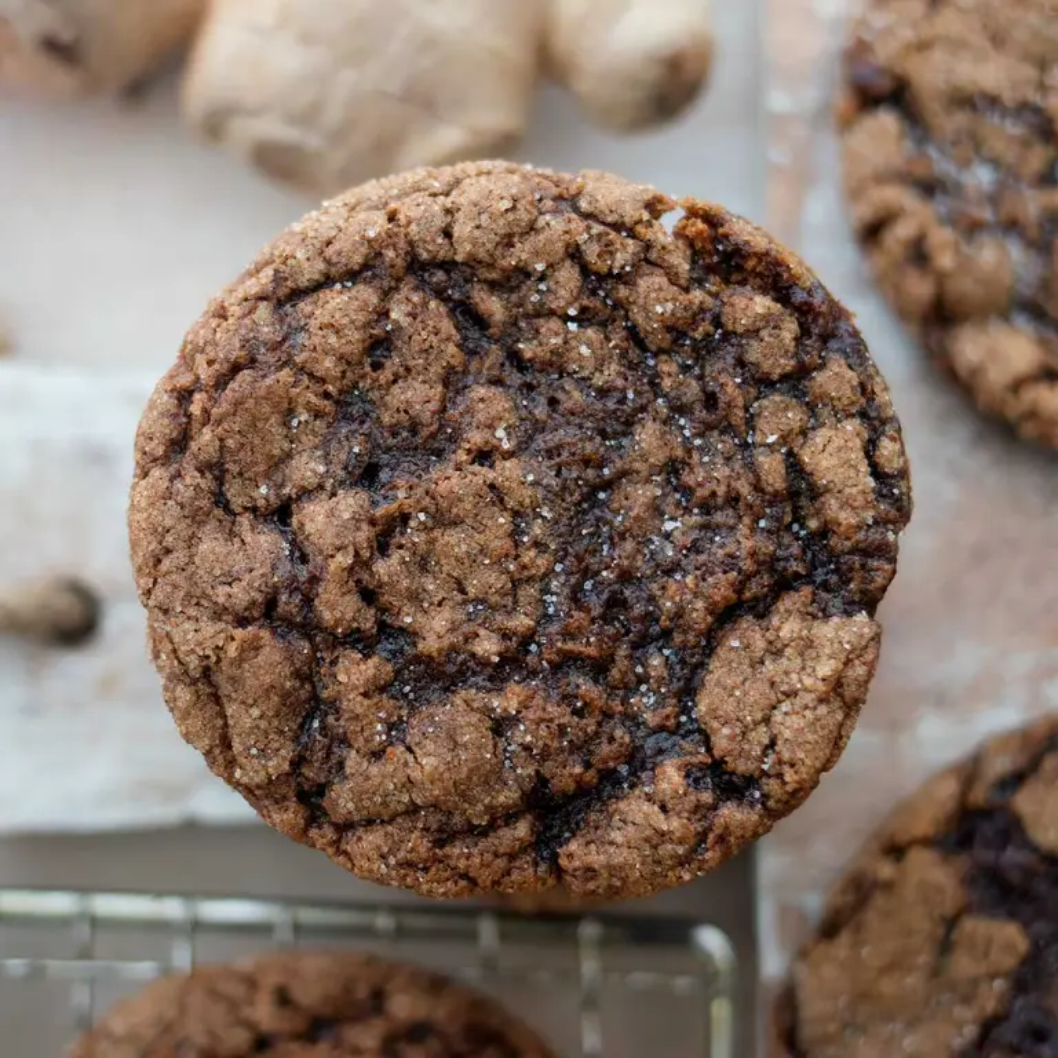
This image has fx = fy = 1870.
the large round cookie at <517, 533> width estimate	8.5 centimeters
